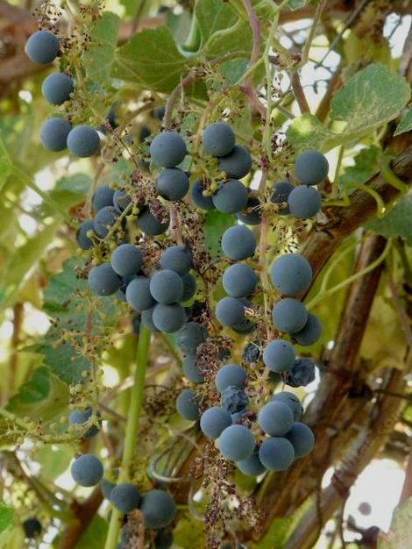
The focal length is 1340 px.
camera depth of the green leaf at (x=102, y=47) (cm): 55
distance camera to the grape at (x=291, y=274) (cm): 44
